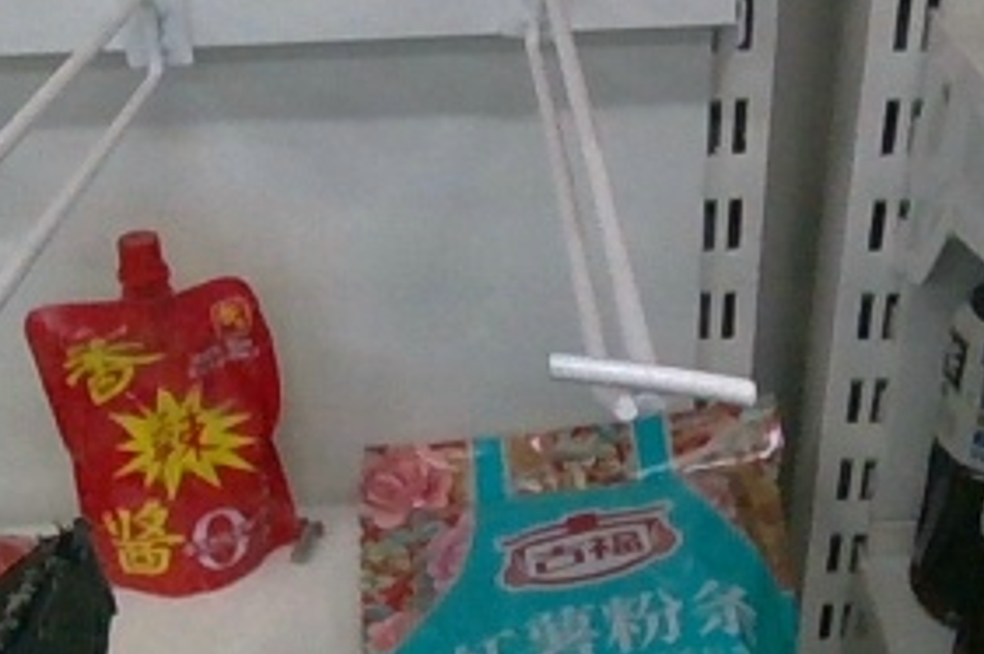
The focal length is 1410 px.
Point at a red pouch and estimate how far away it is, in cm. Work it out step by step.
Pixel: (162, 389)
Edges: (67, 444), (277, 377)
Apparent size = sqrt((277 - 67)**2 + (444 - 377)**2) = 220 px
Physical size ~ 9.3 cm
Distance from the camera = focal length * physical size / apparent size = 1410 * 9.3 / 220 = 59.6 cm
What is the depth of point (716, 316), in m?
0.673
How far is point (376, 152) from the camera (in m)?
0.604
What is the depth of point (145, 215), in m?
0.607
